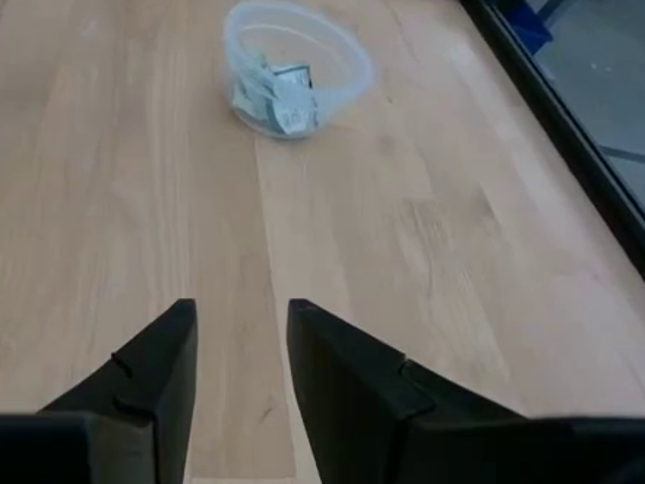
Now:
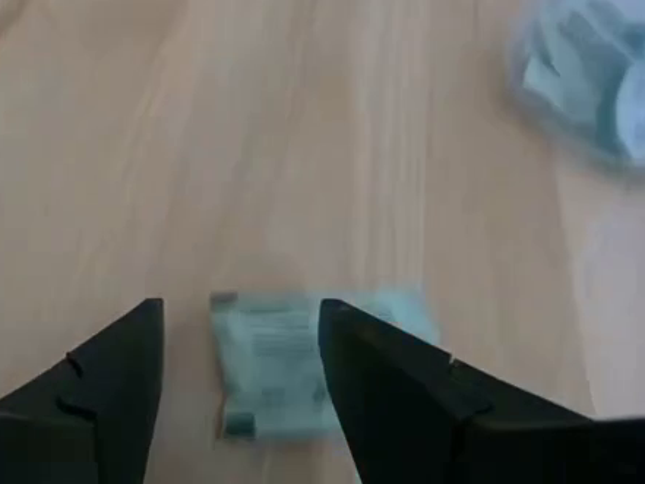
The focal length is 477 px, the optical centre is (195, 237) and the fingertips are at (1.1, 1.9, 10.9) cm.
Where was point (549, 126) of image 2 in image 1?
[249, 123]
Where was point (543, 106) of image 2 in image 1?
[244, 114]
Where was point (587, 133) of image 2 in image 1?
[265, 124]
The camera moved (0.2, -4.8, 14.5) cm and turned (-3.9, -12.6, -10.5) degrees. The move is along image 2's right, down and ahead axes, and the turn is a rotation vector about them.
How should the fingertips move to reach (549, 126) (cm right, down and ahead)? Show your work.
In image 1: (249, 123)
Lens distortion: small
Without the rotation = (249, 123) rotated by (3.9, 12.6, 10.5) degrees = (386, 103)
Disparity in x = 386 - 549 = -163 px
Pixels from centre = 386 - 195 = 191 px
Depth = (focal length * move right - pixels from centre * move ahead) / disparity = (477 * 0.2 - 191 * 14.5) / (-163) = (95.4 - 2769.5) / (-163) = -2674.1 / (-163) = 16.4 cm
Right of the camera ≈ 12.3 cm
Down from the camera ≈ -3.9 cm
From the fingertips = (right, down, depth) - fingertips = (12.3, -3.9, 16.4) - (1.1, 1.9, 10.9) = (11.2, -5.8, 5.5) cm
Between the fingers? no
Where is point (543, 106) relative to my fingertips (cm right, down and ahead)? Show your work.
In image 1: (244, 114)
Lens distortion: small
Without the rotation = (244, 114) rotated by (3.9, 12.6, 10.5) degrees = (383, 93)
Disparity in x = 383 - 543 = -160 px
Pixels from centre = 383 - 195 = 188 px
Depth = (focal length * move right - pixels from centre * move ahead) / disparity = (477 * 0.2 - 188 * 14.5) / (-160) = (95.4 - 2726) / (-160) = -2630.6 / (-160) = 16.4 cm
Right of the camera ≈ 12.1 cm
Down from the camera ≈ -4.6 cm
From the fingertips = (right, down, depth) - fingertips = (12.1, -4.6, 16.4) - (1.1, 1.9, 10.9) = (11.0, -6.5, 5.5) cm
Between the fingers? no
